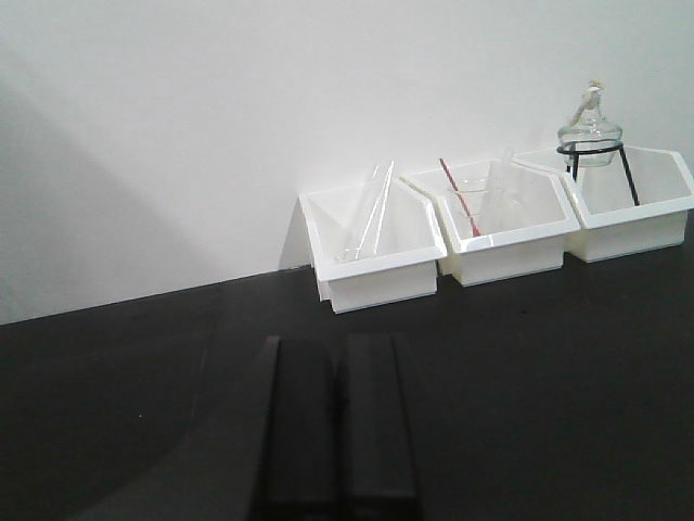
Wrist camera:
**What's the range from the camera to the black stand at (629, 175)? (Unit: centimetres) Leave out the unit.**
72.7

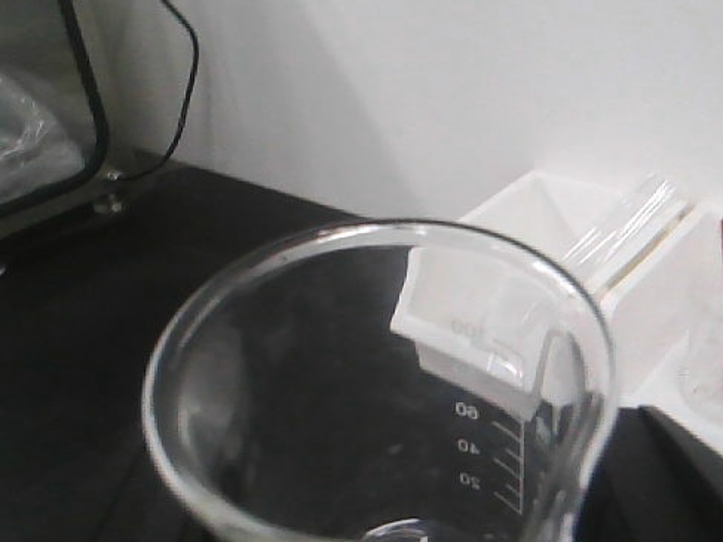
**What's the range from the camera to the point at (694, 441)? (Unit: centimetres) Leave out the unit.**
9.5

